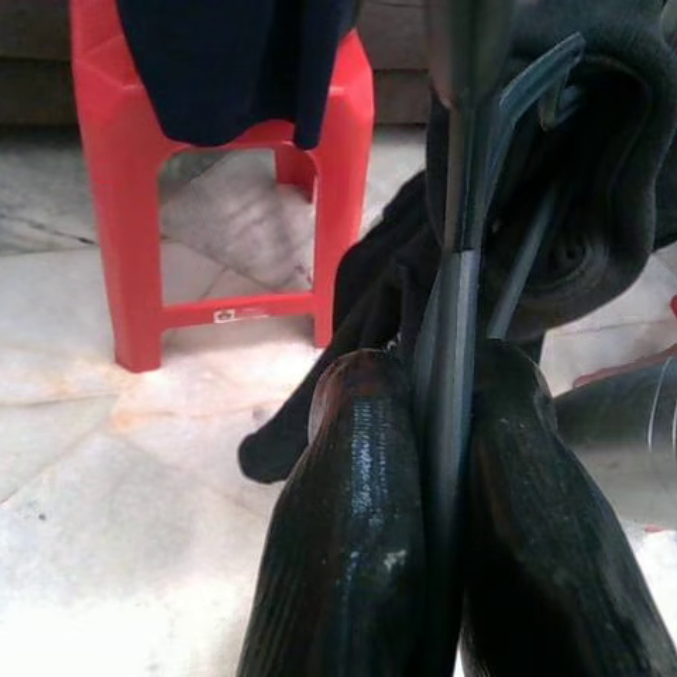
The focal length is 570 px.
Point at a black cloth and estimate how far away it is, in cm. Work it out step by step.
Pixel: (224, 66)
Endpoints: (140, 74), (330, 74)
Apparent span = 330 - 140 = 190 px
Real span ~ 15.0 cm
Distance = focal length * real span / apparent span = 570 * 15.0 / 190 = 45.0 cm
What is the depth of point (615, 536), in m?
0.057
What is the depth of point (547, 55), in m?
0.109
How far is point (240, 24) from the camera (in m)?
0.432
